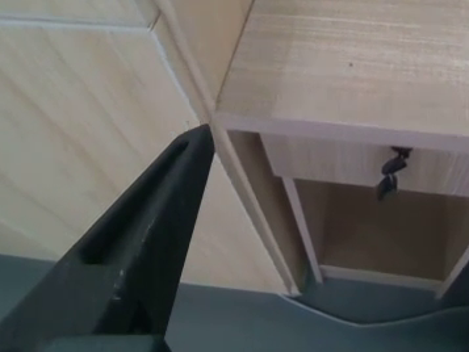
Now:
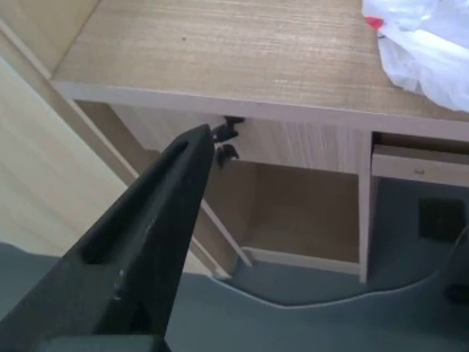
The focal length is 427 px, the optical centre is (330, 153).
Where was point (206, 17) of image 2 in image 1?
[369, 41]
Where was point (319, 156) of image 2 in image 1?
out of view
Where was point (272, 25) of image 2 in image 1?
[442, 50]
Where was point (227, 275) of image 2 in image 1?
[299, 292]
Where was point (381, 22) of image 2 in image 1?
out of view
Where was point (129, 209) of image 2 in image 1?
on the gripper
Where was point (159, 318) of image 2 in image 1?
on the gripper
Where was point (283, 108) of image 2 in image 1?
out of view
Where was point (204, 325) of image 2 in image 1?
[278, 345]
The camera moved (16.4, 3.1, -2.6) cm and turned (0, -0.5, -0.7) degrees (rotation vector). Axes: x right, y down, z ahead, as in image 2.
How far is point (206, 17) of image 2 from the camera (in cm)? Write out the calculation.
Same point in image 1: (369, 41)
Lens distortion: small
Without the rotation = (369, 41) rotated by (0, 0.5, 0.7) degrees = (374, 41)
Parallax in x = 374 - 206 = 168 px
Pixels from centre = 374 - 330 = 44 px
Depth = (focal length × move right - pixels from centre × move ahead) / parallax = (427 × 16.4 - 44 × (-2.6)) / 168 = (7002.8 - (-114.4)) / 168 = 7117.2 / 168 = 42.4 cm
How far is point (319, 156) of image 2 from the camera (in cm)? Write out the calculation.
Same point in image 1: out of view, so can't triangulate
Depth by eye ≈ 45.8 cm
